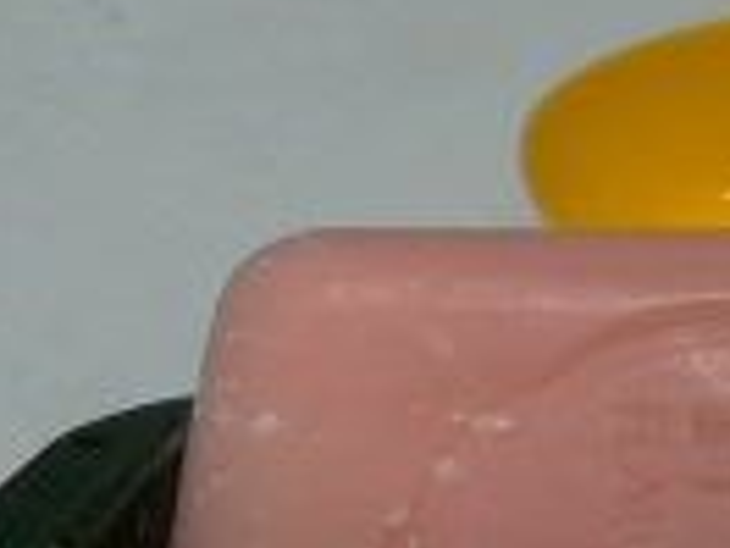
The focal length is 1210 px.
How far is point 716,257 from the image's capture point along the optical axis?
0.264 feet

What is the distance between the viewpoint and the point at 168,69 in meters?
0.347

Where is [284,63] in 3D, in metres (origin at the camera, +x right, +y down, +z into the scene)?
(-0.019, -0.054, 0.333)

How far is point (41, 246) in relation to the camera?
1.024 feet

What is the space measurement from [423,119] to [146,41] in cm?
9.7

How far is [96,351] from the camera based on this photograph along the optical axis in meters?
0.281

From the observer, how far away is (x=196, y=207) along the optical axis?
0.999 feet

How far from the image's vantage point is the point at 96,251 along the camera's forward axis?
30.4cm

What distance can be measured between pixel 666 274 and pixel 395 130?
0.735 feet

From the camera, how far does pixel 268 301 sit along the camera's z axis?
0.087 metres

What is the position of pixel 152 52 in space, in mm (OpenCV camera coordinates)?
(-55, -59, 355)

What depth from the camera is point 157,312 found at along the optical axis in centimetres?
28.3

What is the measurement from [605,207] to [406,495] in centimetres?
13.4

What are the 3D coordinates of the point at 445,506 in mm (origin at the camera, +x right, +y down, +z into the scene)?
(5, 15, 75)

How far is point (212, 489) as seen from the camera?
81 mm

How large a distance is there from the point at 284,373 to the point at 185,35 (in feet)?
0.936
